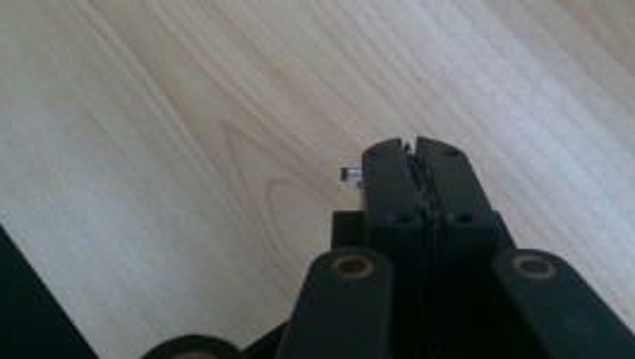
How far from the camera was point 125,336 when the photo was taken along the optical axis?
221 millimetres

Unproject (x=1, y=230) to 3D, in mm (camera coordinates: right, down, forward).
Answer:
(-133, 21, 234)

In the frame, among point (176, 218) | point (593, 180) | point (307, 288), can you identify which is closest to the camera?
point (307, 288)

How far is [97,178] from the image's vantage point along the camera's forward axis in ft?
0.740

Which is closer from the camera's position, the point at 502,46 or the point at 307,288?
the point at 307,288

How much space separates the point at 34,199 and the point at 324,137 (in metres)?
0.126

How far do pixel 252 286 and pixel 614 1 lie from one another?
180mm

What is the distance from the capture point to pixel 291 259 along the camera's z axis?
20.9 cm

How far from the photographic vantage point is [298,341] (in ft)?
0.193

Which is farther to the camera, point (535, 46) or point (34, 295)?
point (34, 295)

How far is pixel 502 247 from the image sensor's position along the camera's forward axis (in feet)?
0.261

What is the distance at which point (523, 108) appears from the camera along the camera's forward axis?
7.63 inches

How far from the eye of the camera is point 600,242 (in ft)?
0.614

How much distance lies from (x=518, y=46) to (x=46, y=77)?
198 millimetres

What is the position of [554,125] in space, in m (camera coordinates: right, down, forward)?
(0.091, -0.021, 0.191)

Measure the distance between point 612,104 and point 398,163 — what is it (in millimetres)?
128

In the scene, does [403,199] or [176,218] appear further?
[176,218]

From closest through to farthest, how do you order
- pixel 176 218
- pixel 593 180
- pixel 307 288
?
pixel 307 288 → pixel 593 180 → pixel 176 218

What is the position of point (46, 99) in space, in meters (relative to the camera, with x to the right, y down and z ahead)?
(-0.115, -0.035, 0.231)

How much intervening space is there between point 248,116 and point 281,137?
0.055 ft

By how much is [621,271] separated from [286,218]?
129mm

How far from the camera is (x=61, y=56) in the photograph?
0.231 meters

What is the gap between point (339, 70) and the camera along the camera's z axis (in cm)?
20.8
